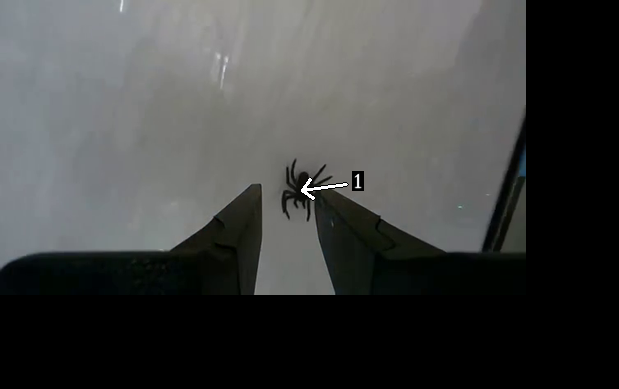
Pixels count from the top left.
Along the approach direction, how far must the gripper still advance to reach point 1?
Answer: 3.8 cm
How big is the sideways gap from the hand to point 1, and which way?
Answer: 1.1 cm right
